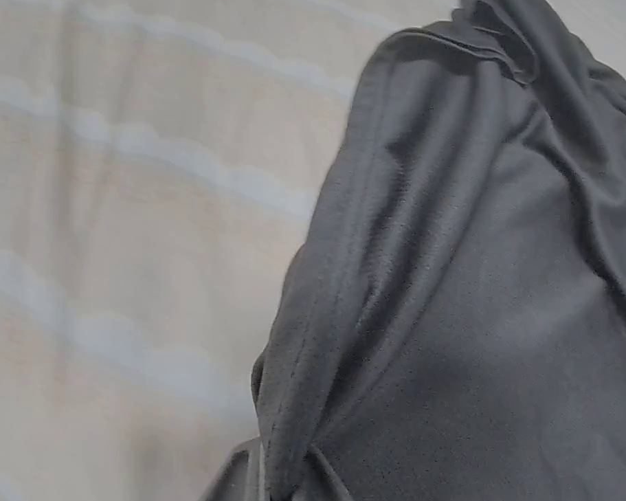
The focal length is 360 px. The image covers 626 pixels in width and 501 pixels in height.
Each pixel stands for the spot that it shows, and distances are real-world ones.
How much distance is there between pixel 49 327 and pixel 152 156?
7.8 centimetres

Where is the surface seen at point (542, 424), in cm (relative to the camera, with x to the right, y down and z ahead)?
(11.0, 8.0, 14.3)

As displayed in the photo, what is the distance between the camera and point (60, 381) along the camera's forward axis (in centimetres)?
9.8

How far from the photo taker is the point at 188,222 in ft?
0.421

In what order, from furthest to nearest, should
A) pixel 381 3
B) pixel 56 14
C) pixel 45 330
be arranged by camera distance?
pixel 381 3
pixel 56 14
pixel 45 330

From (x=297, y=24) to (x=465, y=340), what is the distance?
0.187m

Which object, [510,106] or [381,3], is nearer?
[510,106]

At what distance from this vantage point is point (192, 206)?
0.430 feet

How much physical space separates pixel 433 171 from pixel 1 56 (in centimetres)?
22.9

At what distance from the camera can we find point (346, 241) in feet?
0.437

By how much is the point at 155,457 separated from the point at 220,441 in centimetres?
2.2

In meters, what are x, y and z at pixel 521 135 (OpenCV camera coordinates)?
(0.121, -0.066, 0.188)

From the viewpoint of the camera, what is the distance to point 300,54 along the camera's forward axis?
0.582 ft

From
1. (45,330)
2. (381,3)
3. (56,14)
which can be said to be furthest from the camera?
(381,3)

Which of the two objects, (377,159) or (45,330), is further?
(377,159)

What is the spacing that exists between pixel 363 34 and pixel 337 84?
54 mm

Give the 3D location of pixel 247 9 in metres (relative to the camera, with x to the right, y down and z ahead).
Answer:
(-0.035, -0.141, 0.183)

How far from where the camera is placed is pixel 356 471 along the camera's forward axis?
4.47 inches

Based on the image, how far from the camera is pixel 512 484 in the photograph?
0.421ft

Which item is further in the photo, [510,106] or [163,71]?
[510,106]

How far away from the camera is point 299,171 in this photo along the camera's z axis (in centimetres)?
14.9

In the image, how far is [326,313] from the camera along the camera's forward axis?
0.381 feet

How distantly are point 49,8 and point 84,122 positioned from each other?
0.103 metres
